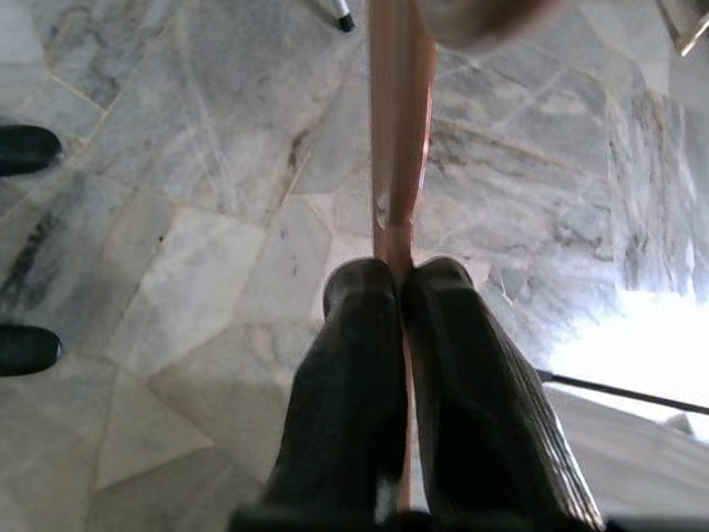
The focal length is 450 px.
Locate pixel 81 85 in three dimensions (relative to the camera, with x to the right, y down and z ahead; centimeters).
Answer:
(-42.0, -27.3, 69.9)

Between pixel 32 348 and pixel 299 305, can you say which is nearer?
pixel 32 348

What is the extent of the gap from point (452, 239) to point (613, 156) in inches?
25.70

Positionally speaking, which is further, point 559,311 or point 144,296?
point 559,311

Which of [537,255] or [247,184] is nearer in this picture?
[247,184]

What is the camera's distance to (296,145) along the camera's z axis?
2.769 ft

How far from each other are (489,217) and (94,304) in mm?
800

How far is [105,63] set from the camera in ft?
2.36

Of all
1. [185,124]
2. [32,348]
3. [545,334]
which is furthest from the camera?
[545,334]

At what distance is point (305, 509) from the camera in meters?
0.06

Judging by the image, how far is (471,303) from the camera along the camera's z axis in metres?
0.08

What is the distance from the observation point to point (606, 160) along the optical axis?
1266mm

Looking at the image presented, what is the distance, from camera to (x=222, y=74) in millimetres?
801

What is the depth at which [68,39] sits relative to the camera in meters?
0.70

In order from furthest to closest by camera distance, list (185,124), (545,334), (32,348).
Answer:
(545,334) → (185,124) → (32,348)

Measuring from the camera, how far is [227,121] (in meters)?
0.79

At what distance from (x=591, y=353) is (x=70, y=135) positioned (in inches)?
47.25

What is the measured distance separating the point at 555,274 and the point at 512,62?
0.54 metres

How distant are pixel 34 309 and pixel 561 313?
106.9cm

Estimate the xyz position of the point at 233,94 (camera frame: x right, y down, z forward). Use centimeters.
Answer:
(-21.3, -29.8, 80.5)

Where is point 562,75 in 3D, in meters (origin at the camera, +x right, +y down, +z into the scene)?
(0.563, -0.503, 1.218)

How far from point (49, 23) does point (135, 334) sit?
0.49 metres

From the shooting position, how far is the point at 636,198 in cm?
130.7
